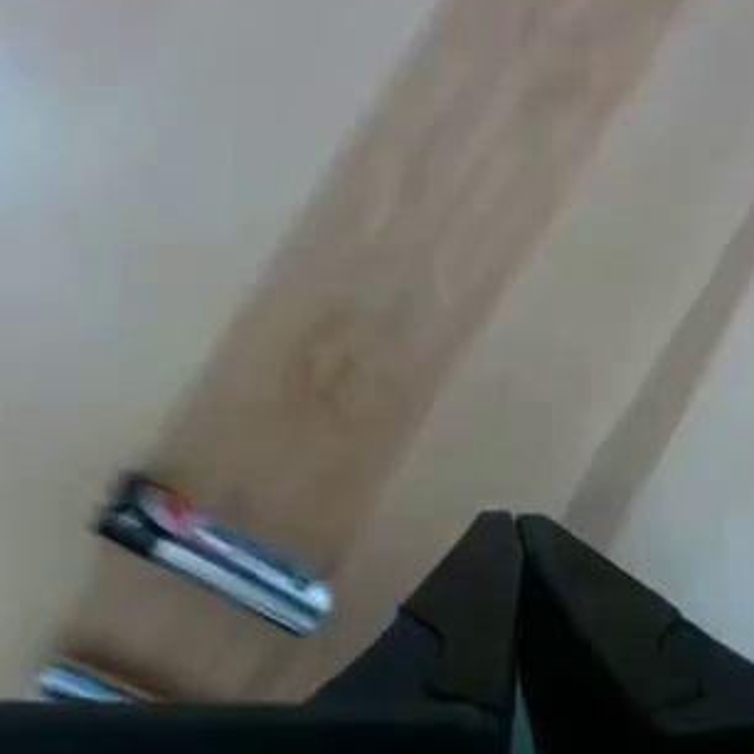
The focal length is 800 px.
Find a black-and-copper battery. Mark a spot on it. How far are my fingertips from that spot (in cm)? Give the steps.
Where the fingertips would meet: pixel (515, 559), depth ~ 11.0 cm
Black-and-copper battery: pixel (151, 521), depth ~ 15.8 cm
Forward = object depth - fingertip depth = 15.8 - 11.0 = 4.8 cm
Right of the fingertips ~ -6.8 cm
Down from the fingertips ~ 0.1 cm
Distance = sqrt(forward**2 + right**2 + down**2) = sqrt(4.8**2 + (-6.8)**2 + 0.1**2) = 8.3 cm
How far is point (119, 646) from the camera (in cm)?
17.0
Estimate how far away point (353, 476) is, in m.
0.18
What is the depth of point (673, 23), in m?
0.18
